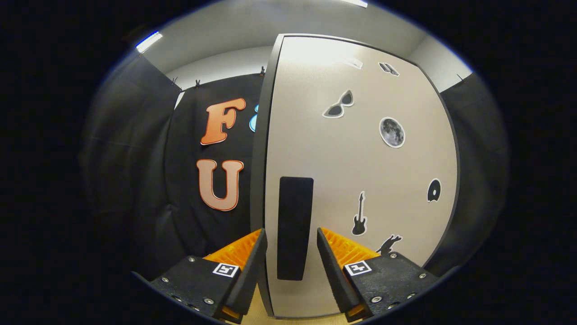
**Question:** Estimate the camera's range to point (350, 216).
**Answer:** 15.1 centimetres

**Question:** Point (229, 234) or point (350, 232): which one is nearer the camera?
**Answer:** point (350, 232)

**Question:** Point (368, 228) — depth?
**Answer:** 14.9 centimetres

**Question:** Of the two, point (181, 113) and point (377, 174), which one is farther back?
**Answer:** point (181, 113)

